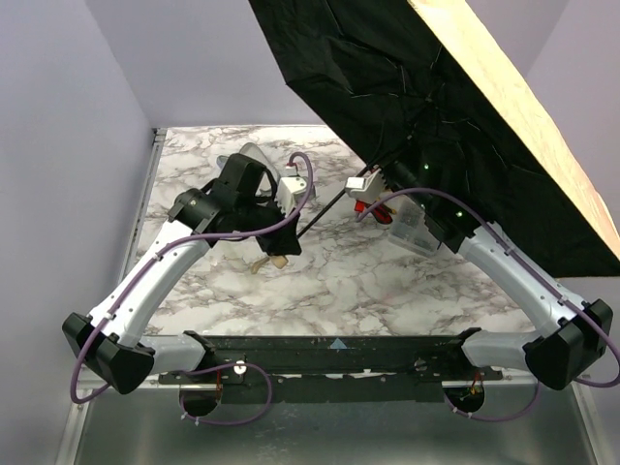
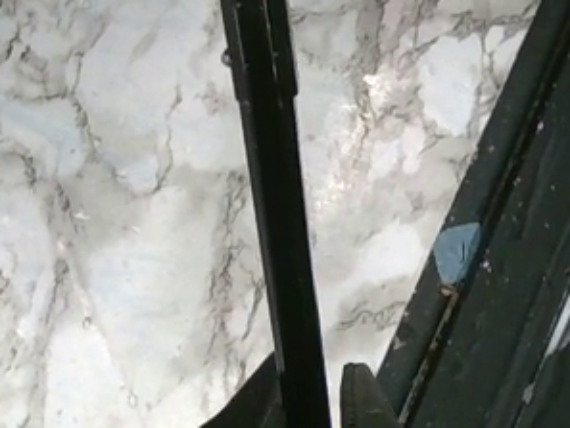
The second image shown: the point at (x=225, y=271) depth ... 0.387m
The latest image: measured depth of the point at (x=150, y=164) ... 0.381m
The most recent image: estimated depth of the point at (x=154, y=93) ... 0.383m
